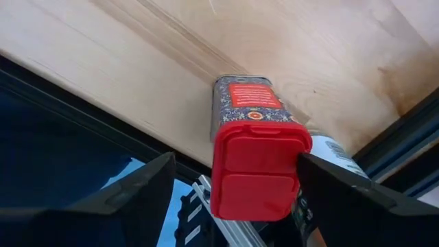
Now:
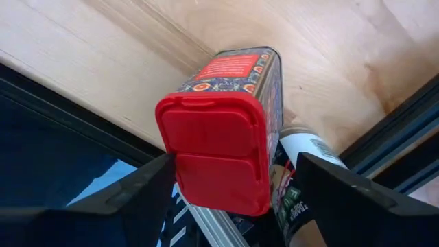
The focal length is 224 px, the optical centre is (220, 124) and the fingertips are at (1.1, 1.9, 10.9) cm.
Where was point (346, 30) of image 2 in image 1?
[359, 35]
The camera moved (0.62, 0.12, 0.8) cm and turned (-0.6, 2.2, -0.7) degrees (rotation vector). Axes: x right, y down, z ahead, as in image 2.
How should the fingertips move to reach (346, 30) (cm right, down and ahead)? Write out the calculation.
Match in image 1: (359, 35)
Lens distortion: small
With the camera's turn undone = (359, 35) rotated by (0.6, -2.2, 0.7) degrees = (349, 36)
Parallax in y = 36 - 30 = 6 px, too small to triangulate
Depth by eye ≈ 16.0 cm
Right of the camera ≈ 9.2 cm
Down from the camera ≈ -6.8 cm
Offset = (right, down, depth) - fingertips = (9.2, -6.8, 16.0) - (1.1, 1.9, 10.9) = (8.1, -8.7, 5.1) cm
Between the fingers? no
